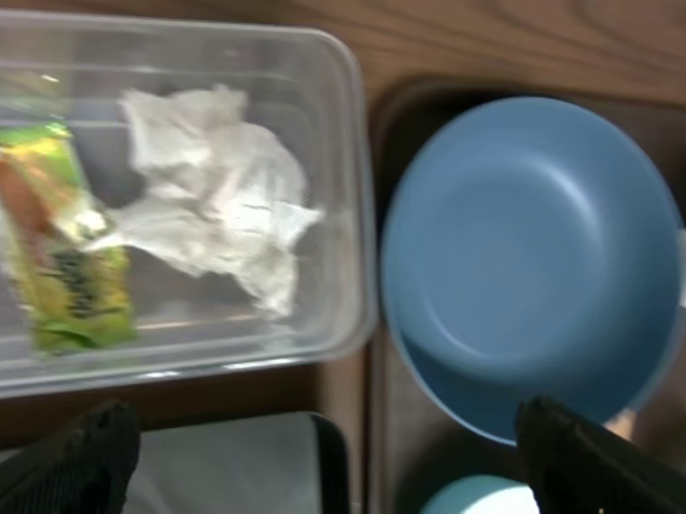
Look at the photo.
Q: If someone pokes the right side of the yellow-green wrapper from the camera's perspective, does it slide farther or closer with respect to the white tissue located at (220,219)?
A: farther
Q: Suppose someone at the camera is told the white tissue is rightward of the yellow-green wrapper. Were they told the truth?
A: yes
